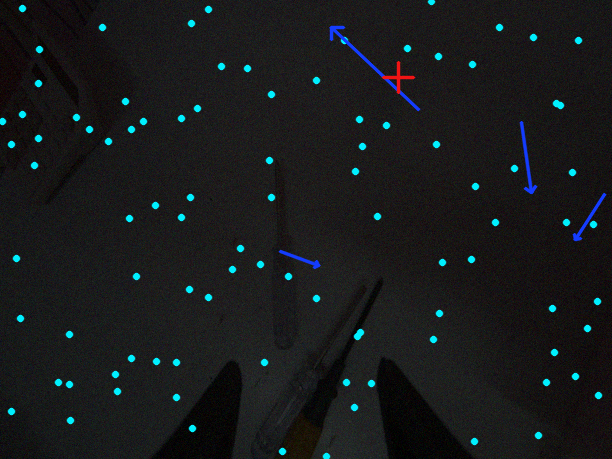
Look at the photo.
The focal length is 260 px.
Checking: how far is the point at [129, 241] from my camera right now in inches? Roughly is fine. 10
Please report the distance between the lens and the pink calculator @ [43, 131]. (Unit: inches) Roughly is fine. 10
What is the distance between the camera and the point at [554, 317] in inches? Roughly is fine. 7
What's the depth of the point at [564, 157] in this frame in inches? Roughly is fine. 7
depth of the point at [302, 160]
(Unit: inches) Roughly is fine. 9
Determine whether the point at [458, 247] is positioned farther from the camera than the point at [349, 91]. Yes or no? no
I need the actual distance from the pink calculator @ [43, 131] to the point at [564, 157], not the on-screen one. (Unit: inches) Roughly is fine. 19
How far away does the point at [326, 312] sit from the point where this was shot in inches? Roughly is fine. 8
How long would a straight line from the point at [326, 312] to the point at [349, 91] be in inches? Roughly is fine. 7
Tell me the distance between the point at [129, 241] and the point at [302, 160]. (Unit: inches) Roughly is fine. 7
